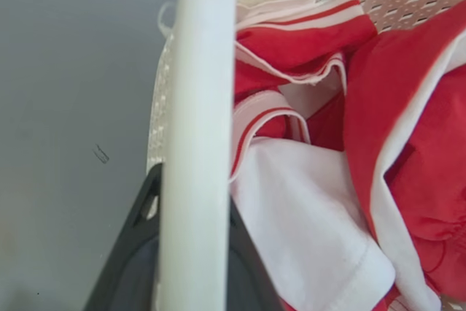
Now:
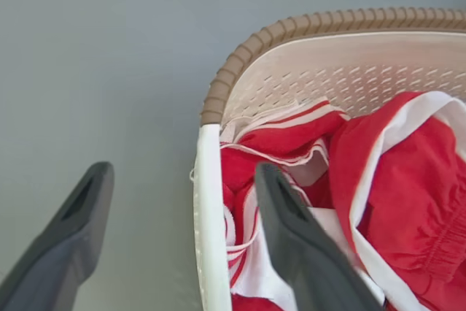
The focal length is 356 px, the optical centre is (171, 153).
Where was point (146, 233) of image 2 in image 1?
[89, 7]
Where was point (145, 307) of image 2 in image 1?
[85, 54]
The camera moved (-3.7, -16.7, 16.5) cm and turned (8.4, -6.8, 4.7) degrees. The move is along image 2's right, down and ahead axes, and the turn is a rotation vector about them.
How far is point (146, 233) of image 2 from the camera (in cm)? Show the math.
Match in image 1: (89, 7)
Lens distortion: small
Without the rotation = (89, 7) rotated by (-8.4, 6.8, -4.7) degrees = (126, 72)
Shift in y = 72 - 233 = -161 px
Pixels from centre = 72 - 153 = -81 px
Depth = (focal length * move down - pixels from centre * move ahead) / shift = (356 * (-16.7) - (-81) * 16.5) / (-161) = (-5945.2 - (-1336.5)) / (-161) = -4608.7 / (-161) = 28.6 cm
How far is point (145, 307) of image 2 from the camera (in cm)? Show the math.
Match in image 1: (85, 54)
Lens distortion: small
Without the rotation = (85, 54) rotated by (-8.4, 6.8, -4.7) degrees = (125, 115)
Shift in y = 115 - 307 = -192 px
Pixels from centre = 115 - 153 = -38 px
Depth = (focal length * move down - pixels from centre * move ahead) / shift = (356 * (-16.7) - (-38) * 16.5) / (-192) = (-5945.2 - (-627)) / (-192) = -5318.2 / (-192) = 27.7 cm
